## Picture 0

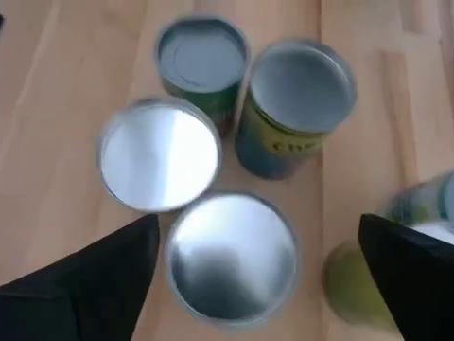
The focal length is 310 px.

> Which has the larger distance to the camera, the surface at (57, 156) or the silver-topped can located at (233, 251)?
The surface at (57, 156).
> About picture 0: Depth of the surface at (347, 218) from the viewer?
About 10.3 in.
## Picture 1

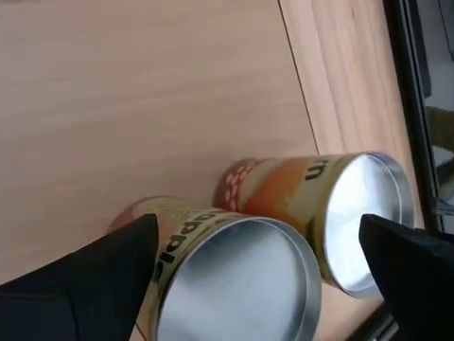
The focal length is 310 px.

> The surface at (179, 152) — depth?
About 7.7 in.
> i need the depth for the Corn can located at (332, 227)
About 5.1 in.
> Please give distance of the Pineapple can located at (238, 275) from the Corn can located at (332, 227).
About 1.8 in.
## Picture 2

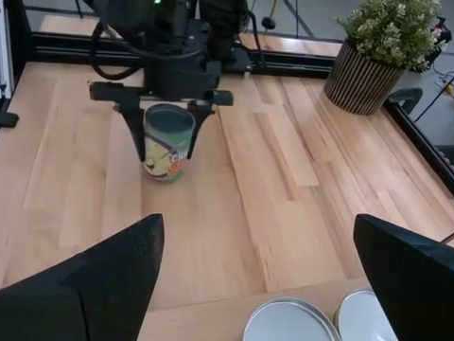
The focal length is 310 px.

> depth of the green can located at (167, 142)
About 15.7 in.
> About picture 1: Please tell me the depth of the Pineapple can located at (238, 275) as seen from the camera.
About 4.4 in.
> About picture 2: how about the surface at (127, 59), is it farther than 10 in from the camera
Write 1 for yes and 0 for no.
1
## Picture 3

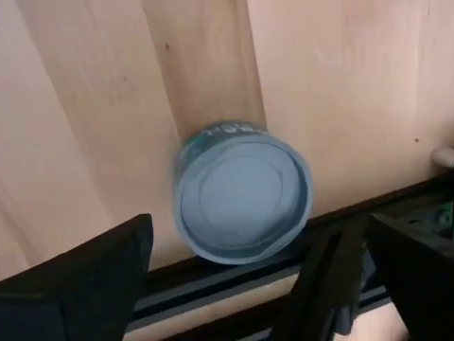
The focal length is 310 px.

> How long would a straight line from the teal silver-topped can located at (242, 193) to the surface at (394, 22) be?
About 4.5 in.
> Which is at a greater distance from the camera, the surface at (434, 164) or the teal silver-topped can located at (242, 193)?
The surface at (434, 164).
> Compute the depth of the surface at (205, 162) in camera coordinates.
About 4.8 in.
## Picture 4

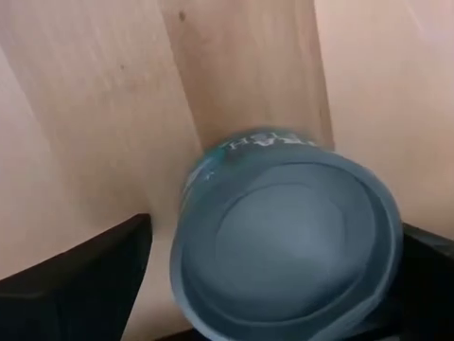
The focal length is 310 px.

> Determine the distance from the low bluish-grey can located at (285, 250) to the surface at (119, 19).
About 3.1 in.
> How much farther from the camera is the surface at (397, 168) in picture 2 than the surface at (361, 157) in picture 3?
14.9 in.
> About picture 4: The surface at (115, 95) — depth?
About 3.6 in.
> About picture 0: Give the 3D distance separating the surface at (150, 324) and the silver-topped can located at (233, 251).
About 4.8 in.
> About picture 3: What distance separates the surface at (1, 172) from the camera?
About 5.3 in.
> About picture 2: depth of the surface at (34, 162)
About 16.6 in.
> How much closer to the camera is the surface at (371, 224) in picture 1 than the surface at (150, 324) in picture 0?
5.1 in.
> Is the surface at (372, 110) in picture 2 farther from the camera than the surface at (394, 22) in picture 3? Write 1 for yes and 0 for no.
1
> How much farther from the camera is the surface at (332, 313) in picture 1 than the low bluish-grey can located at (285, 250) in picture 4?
9.8 in.
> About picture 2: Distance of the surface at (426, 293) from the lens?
About 2.8 in.
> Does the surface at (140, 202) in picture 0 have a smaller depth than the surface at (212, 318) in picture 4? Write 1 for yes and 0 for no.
0
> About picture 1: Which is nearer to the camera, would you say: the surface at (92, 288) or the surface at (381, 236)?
The surface at (92, 288).
